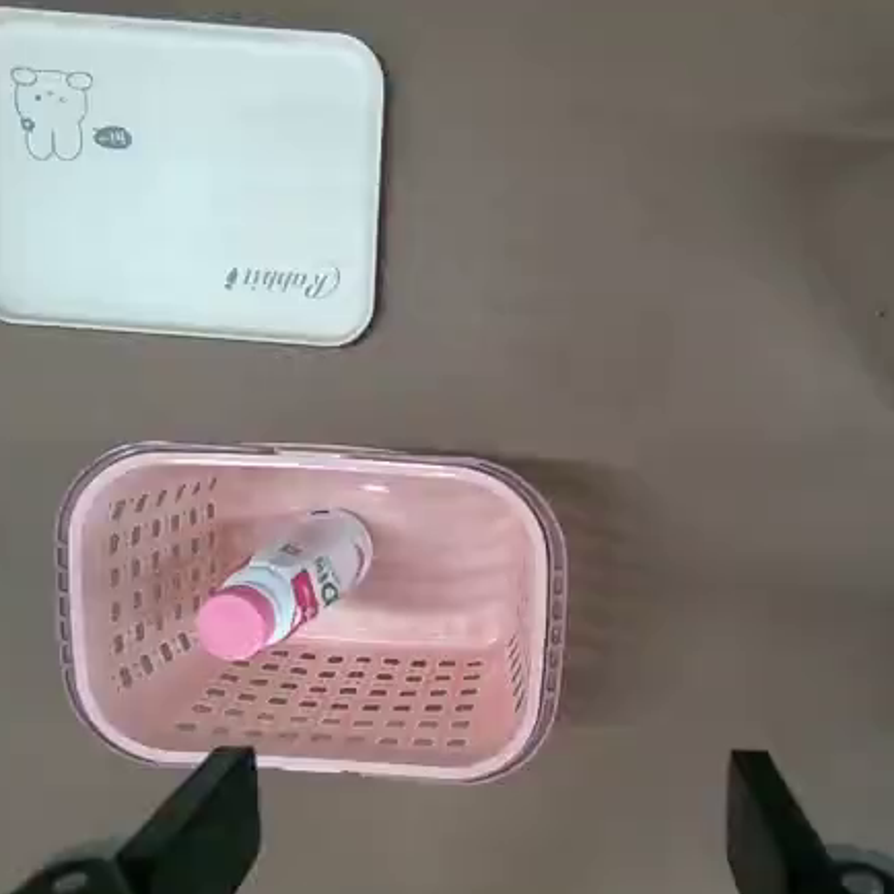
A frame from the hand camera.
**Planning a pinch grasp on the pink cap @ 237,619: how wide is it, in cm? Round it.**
Around 4 centimeters

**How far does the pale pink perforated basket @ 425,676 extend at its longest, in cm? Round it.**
Around 30 centimeters

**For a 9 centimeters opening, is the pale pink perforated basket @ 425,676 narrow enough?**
No

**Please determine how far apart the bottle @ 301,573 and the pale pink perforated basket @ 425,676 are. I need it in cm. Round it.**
Around 16 centimeters

